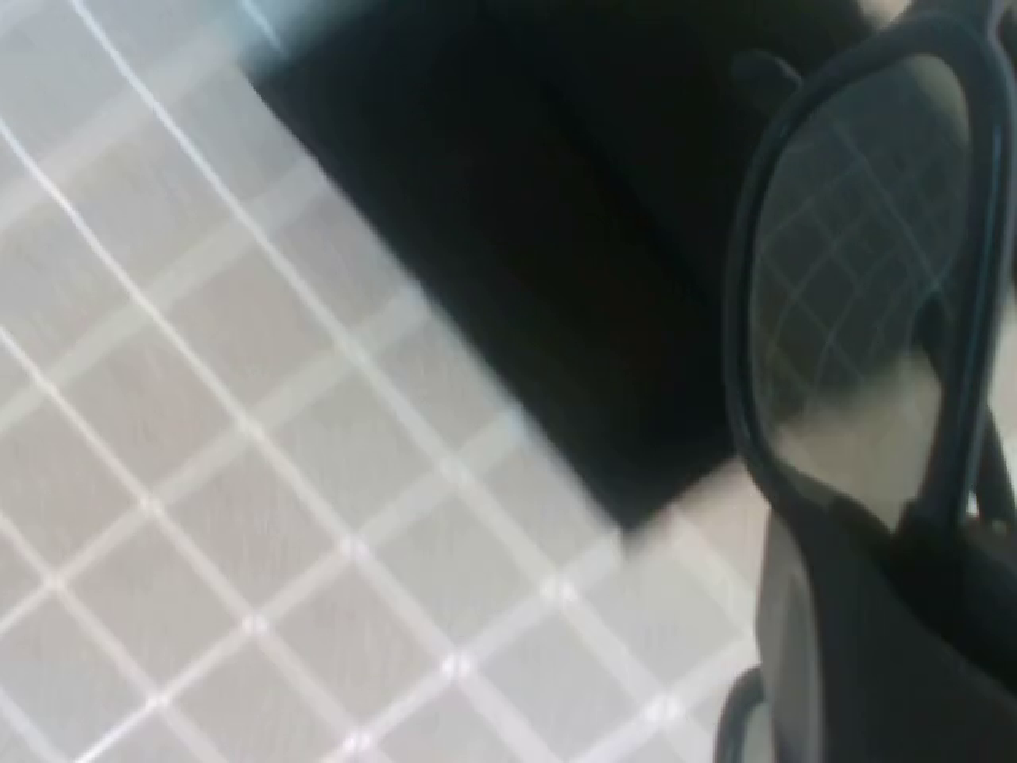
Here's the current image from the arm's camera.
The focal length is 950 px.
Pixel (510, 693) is 0.0 centimeters above the table.
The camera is 26.8 centimeters above the table.
